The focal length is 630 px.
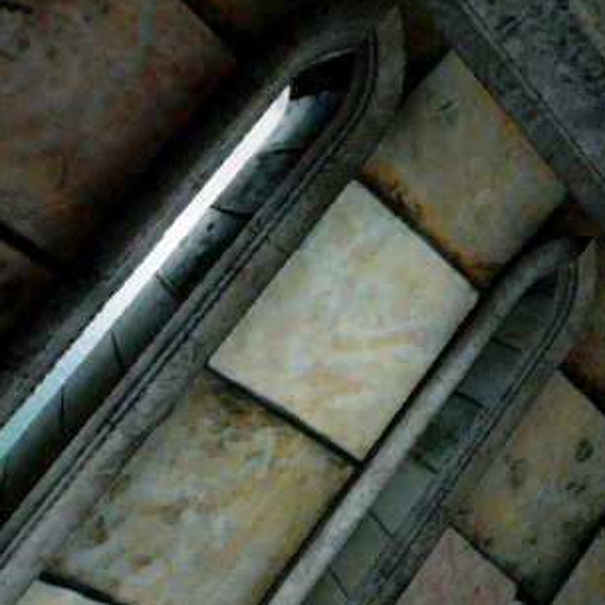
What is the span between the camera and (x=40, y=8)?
143 centimetres

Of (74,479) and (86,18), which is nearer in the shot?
(86,18)

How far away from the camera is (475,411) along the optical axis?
2.01m

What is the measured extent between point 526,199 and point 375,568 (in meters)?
1.24

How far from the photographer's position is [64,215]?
4.98ft

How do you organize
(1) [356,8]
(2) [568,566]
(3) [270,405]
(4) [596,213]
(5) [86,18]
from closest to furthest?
1. (5) [86,18]
2. (1) [356,8]
3. (3) [270,405]
4. (4) [596,213]
5. (2) [568,566]

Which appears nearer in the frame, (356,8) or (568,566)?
(356,8)

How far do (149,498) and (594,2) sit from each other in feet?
5.80

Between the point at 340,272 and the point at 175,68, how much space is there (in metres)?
0.64

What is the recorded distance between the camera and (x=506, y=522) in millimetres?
2105

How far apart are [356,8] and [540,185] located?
2.55ft

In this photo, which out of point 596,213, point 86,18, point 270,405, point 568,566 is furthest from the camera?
point 568,566

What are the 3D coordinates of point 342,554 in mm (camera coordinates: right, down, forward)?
(144, 832, 2109)

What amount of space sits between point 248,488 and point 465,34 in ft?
4.56

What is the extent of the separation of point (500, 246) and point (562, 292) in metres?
0.30

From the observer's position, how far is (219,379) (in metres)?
1.70

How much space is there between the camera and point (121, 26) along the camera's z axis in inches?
58.2

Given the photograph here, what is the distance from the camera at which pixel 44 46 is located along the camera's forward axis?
1444 millimetres

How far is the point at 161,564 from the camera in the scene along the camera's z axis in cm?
174

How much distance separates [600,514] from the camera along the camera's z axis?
225 cm

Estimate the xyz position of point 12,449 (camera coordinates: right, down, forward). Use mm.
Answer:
(-844, 440, 2090)

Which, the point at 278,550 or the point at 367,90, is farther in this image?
the point at 278,550

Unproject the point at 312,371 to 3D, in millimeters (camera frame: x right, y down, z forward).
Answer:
(39, 191, 1773)
